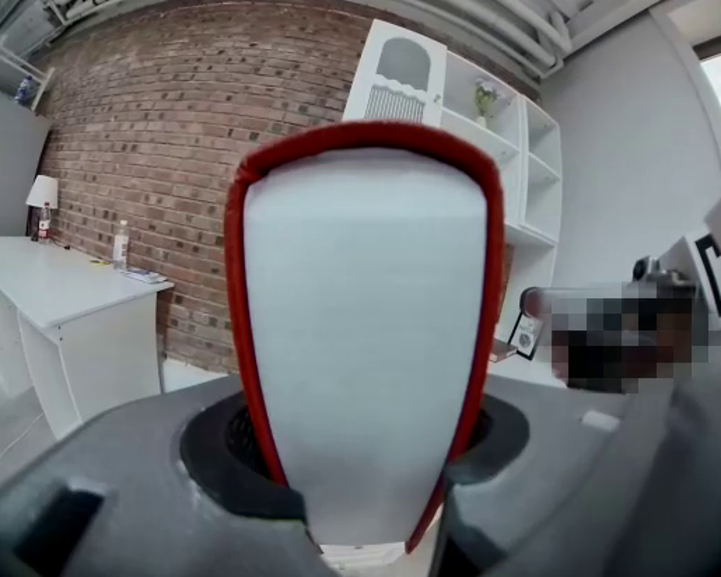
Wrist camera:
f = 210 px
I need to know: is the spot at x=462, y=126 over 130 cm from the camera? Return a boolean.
False
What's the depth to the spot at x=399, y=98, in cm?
48.8 cm.
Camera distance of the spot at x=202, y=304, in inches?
31.1 in.
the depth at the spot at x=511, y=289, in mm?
969 mm.
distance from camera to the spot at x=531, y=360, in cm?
75.8 cm.
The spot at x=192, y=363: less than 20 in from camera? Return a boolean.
False
